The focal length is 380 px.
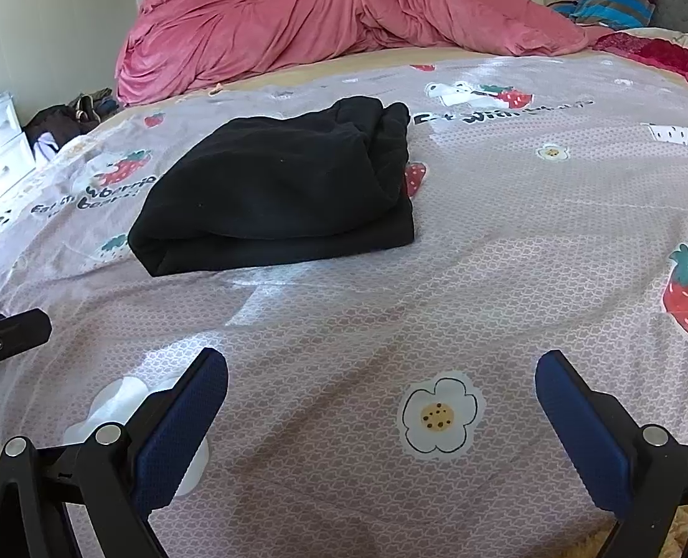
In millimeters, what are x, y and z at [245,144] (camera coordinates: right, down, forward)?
(-76, -100, 271)

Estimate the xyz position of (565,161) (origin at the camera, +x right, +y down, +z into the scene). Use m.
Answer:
(0.191, -0.100, 0.280)

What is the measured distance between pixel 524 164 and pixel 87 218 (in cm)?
48.3

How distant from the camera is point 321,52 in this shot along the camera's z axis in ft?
3.57

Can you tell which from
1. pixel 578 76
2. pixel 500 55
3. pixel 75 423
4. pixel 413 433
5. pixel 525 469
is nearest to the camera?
pixel 525 469

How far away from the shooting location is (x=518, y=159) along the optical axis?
29.9cm

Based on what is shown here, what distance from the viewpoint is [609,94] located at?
0.42 meters

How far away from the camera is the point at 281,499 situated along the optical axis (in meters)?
0.13

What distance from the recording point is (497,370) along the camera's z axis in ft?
0.47

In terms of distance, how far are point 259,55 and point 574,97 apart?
977 millimetres

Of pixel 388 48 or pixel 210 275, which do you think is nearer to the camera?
pixel 210 275

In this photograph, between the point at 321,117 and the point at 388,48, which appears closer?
the point at 321,117

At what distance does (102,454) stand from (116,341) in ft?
0.56

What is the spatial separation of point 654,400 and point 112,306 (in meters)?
0.31

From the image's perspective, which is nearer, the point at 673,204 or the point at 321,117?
the point at 673,204

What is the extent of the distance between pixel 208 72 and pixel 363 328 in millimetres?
1230

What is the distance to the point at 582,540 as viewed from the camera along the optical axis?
9.0 centimetres

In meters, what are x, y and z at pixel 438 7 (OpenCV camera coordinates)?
(0.281, -0.861, 0.964)

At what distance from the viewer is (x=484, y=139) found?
1.114 feet

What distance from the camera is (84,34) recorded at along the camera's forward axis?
73.78 inches

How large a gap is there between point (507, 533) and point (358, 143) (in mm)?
210

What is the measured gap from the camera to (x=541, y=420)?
0.411 ft

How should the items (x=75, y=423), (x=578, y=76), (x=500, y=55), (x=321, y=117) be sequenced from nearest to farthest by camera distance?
(x=75, y=423) < (x=321, y=117) < (x=578, y=76) < (x=500, y=55)
